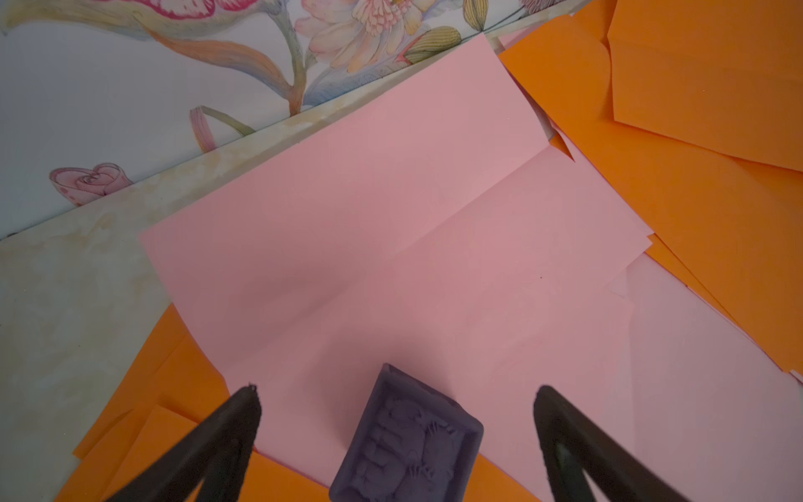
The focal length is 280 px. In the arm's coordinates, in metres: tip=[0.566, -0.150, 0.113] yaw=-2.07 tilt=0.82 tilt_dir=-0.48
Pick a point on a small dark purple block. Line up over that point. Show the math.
Small dark purple block: at (411, 455)
Where the gripper would land: (400, 389)
Error right in the picture ≈ 0.005 m
Error up in the picture ≈ -0.026 m
Picture right, in the arm's axes = (cos(yaw), sin(yaw)) = (cos(-2.07), sin(-2.07)) = (-0.479, -0.878)
Picture up, in the arm's axes = (-sin(yaw), cos(yaw)) = (0.878, -0.479)
Move = error right × picture right + error up × picture up = 0.005 × (-0.479, -0.878) + (-0.026) × (0.878, -0.479) = (-0.025, 0.008) m
Goal = tip + move = (0.566, -0.150) + (-0.025, 0.008) = (0.541, -0.142) m
Length of the move = √((-0.025)² + 0.008²) = 0.026 m
Lined up to begin with (within 0.02 m)? 0.026 ≥ 0.02, so no
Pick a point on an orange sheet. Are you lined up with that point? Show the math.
Orange sheet: at (726, 227)
Where the gripper would land: (400, 389)
Error right in the picture ≈ 0.241 m
Error up in the picture ≈ 0.096 m
Picture right, in the arm's axes = (cos(yaw), sin(yaw)) = (cos(-2.07), sin(-2.07)) = (-0.479, -0.878)
Picture up, in the arm's axes = (-sin(yaw), cos(yaw)) = (0.878, -0.479)
Move = error right × picture right + error up × picture up = 0.241 × (-0.479, -0.878) + 0.096 × (0.878, -0.479) = (-0.031, -0.258) m
Goal = tip + move = (0.566, -0.150) + (-0.031, -0.258) = (0.535, -0.408) m
Length of the move = √((-0.031)² + (-0.258)²) = 0.260 m
Lined up (within 0.02 m)? 0.260 ≥ 0.02, so no
